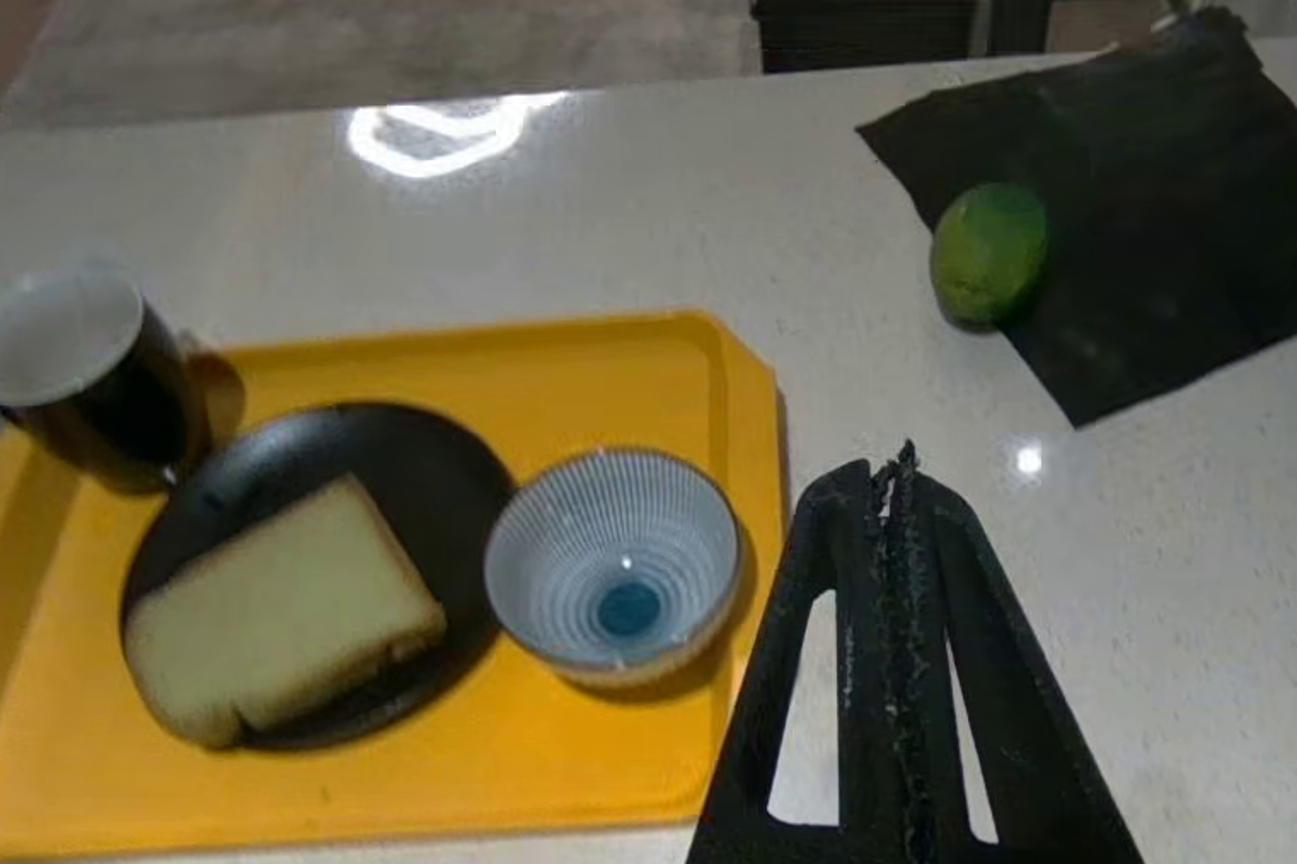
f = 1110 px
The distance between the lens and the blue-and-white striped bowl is 21.7in.
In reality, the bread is 5.3in wide.
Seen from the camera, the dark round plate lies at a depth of 23.4in.
